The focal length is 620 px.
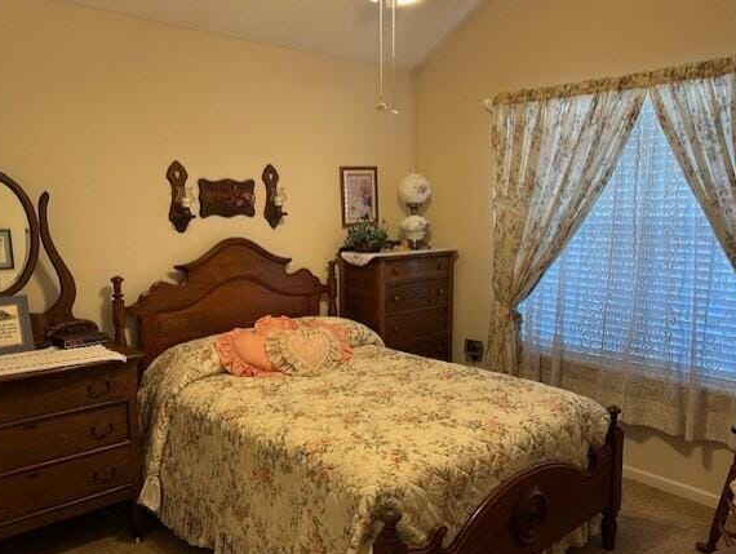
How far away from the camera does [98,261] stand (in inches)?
118

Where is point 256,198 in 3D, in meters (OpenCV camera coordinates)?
(-0.64, -0.45, 3.56)

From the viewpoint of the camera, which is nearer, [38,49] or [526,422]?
[526,422]

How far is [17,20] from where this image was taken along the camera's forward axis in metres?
2.71

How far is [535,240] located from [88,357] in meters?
2.41

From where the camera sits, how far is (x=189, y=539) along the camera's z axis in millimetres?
2558

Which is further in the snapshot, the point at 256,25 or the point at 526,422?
the point at 256,25

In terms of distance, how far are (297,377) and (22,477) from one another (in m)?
1.15

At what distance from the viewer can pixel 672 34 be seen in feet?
9.85

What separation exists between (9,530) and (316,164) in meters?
2.45

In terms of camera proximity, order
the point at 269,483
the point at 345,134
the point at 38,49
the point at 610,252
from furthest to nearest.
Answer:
1. the point at 345,134
2. the point at 610,252
3. the point at 38,49
4. the point at 269,483

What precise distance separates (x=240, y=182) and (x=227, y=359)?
1.08m

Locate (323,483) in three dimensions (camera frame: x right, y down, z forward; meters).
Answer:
(-0.14, 0.65, 1.96)

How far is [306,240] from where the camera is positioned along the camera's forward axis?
383 cm

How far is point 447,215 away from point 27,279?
2532mm

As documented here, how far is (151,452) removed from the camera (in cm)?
272

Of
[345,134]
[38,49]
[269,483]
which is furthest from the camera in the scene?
[345,134]

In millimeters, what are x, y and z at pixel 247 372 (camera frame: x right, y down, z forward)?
(-560, 443, 2877)

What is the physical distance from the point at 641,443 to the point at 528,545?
1508 mm

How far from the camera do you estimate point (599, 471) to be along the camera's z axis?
2.49 metres

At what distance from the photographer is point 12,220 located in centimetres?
269

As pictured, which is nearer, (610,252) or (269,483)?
(269,483)

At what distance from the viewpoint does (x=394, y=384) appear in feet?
9.02
